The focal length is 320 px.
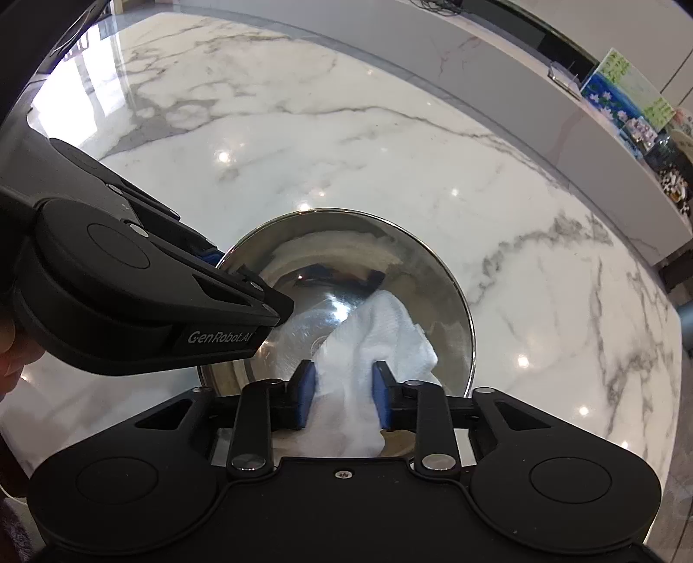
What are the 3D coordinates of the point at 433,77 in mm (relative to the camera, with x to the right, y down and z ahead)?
(369, -884, 1095)

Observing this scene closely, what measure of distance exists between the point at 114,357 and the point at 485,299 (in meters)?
0.25

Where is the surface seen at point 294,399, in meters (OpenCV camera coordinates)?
(-0.015, 0.032, 0.091)

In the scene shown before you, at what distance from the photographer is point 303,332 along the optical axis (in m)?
0.17

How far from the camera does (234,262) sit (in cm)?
14.8

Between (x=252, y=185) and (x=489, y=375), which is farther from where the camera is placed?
(x=252, y=185)

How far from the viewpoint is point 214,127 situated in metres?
0.27

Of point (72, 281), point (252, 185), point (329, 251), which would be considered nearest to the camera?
point (72, 281)

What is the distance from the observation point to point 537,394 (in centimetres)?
22.3

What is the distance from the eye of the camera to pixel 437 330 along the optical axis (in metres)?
0.15

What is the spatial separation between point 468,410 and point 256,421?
5.8 centimetres

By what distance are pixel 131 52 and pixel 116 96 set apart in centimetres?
15.5

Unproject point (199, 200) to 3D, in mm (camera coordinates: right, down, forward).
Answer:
(-117, -73, 235)

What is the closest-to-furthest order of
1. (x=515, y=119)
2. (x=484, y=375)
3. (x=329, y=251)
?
(x=329, y=251), (x=484, y=375), (x=515, y=119)

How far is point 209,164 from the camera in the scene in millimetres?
252

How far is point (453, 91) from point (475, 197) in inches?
44.42

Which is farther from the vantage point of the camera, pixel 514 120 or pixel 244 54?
pixel 514 120

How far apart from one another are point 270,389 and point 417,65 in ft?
4.68

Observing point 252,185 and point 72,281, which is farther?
point 252,185

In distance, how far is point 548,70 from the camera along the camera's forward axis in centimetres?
90.1

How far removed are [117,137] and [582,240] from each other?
539 millimetres

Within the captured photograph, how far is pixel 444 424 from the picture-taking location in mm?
71

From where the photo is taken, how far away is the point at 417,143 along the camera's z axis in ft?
1.02
